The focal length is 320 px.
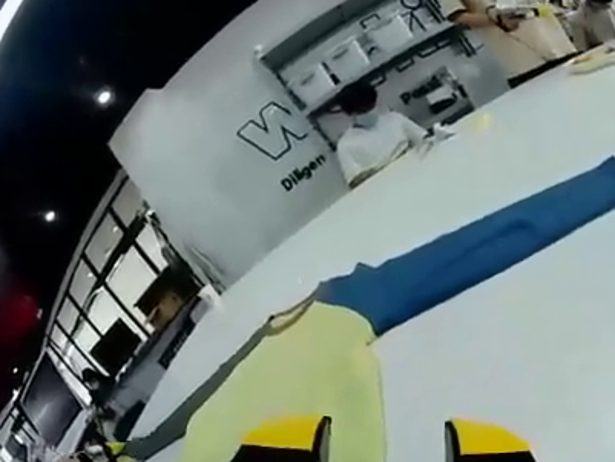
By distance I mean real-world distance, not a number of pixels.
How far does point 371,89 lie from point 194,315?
225.8 cm

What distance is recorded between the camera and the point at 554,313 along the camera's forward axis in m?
0.16

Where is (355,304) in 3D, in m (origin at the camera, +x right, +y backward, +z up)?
(0.056, -0.376, -0.088)

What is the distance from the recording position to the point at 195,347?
2.991ft

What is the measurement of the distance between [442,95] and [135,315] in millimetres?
4699

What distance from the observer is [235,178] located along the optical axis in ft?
9.68

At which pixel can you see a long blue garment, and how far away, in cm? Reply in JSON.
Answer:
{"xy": [497, 244], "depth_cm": 27.4}

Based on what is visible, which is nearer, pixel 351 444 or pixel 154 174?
pixel 351 444

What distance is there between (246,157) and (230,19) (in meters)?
1.39

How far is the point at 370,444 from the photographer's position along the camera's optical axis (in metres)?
0.19

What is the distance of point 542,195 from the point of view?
0.932ft

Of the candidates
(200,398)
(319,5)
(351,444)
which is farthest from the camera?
(319,5)

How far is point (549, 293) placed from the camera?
7.10 inches

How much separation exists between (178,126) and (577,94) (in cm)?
304.8

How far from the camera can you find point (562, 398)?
114mm

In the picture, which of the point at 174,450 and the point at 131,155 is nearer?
the point at 174,450

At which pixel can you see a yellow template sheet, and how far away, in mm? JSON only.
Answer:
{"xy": [321, 387], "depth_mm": 286}

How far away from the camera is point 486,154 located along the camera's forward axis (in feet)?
1.73

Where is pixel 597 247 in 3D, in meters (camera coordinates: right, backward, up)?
(0.215, -0.172, -0.005)
